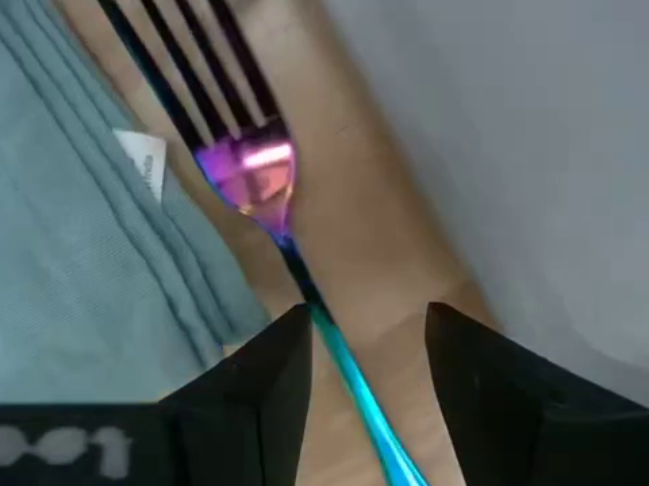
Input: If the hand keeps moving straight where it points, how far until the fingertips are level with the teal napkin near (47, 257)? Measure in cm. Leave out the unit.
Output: 1.0
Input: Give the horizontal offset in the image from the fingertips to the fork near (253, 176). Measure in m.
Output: 0.030 left
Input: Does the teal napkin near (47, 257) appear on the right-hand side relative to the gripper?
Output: no
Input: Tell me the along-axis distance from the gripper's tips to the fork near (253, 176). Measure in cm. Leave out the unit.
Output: 1.3
